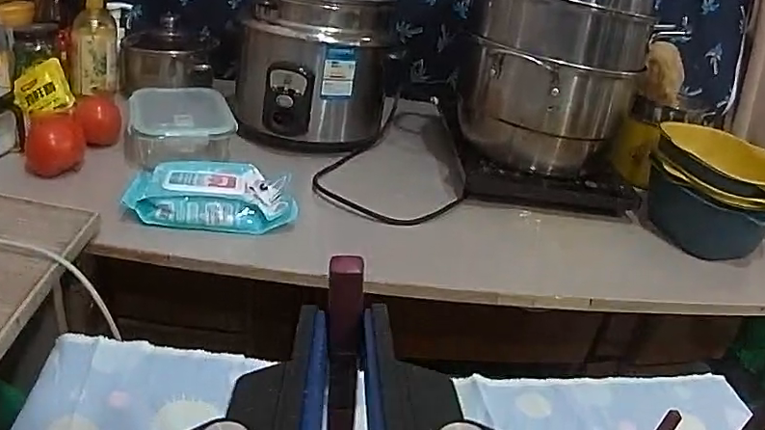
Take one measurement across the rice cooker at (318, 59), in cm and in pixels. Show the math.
Physical span ~ 22.4 cm
Endpoints: (240, 54), (387, 65)
Span in the image = sqrt((387 - 240)**2 + (65 - 54)**2) = 147 px
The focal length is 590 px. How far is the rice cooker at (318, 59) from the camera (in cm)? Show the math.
Distance from the camera = focal length * physical span / span in the image = 590 * 22.4 / 147 = 89.9 cm
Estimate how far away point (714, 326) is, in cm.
78.6
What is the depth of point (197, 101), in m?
0.87
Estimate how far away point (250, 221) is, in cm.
67.0
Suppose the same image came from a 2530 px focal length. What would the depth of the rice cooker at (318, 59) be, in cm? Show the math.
Distance from the camera = focal length * physical span / span in the image = 2530 * 22.4 / 147 = 385.5 cm
